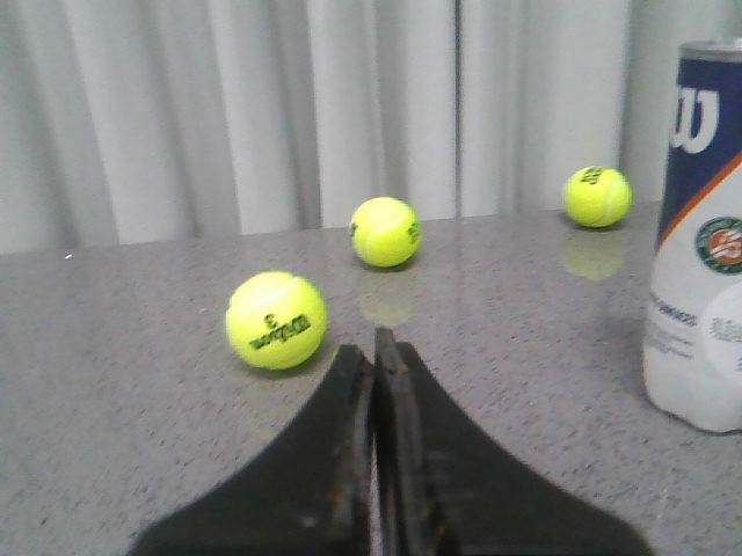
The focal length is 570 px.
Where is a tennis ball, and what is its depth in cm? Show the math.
Position in the image: (276, 315)
Opposite edges: (225, 320), (326, 320)
Apparent span = 326 − 225 = 101 px
Actual span ≈ 7.0 cm
Distance = focal length × actual span ÷ apparent span = 570 × 7.0 ÷ 101 = 39.5 cm
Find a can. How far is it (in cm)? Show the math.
Position in the image: (693, 306)
Opposite edges: (692, 43), (692, 424)
Apparent span = 424 − 43 = 381 px
Actual span ≈ 20.7 cm
Distance = focal length × actual span ÷ apparent span = 570 × 20.7 ÷ 381 = 31.0 cm
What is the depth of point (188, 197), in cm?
66.8
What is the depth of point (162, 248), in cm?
66.1
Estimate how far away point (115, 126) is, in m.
0.611
